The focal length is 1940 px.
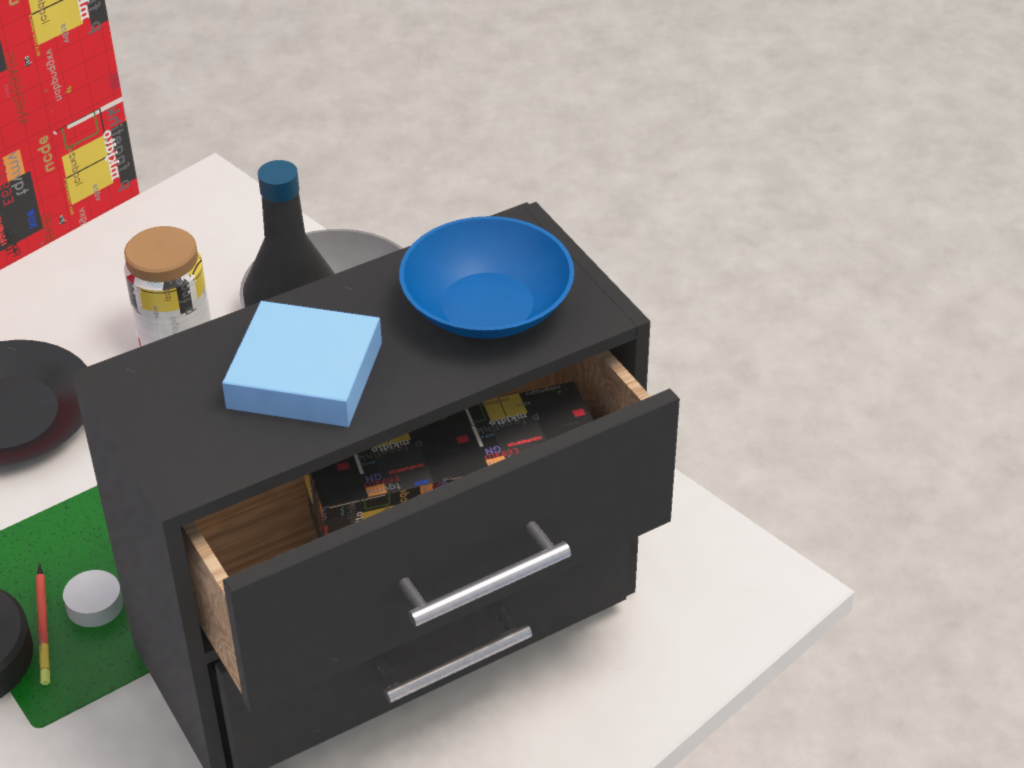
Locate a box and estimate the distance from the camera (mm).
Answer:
(303, 363), 1279 mm

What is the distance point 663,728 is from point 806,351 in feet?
5.107

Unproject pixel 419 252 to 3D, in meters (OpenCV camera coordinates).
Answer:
(-0.065, -0.092, 1.357)

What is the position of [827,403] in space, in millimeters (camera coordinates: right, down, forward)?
(466, 29, 2859)

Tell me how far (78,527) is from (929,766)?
4.054 ft

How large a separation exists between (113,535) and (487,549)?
0.291 m

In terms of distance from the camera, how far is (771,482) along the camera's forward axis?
9.007 feet

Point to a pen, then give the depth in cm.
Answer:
(42,627), 151.4 cm

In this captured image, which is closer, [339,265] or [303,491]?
[303,491]

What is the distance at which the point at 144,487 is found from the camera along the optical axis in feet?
4.045

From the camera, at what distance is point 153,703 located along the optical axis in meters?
1.473

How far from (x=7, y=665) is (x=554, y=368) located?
485 millimetres

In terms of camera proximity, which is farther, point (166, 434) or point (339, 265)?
point (339, 265)

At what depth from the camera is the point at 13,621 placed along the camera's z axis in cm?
148.3

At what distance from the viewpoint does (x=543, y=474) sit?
4.202 feet

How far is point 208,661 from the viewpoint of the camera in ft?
4.331

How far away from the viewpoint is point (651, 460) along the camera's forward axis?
133.5 cm

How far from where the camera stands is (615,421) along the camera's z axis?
4.237ft

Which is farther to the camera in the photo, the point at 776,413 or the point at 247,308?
the point at 776,413
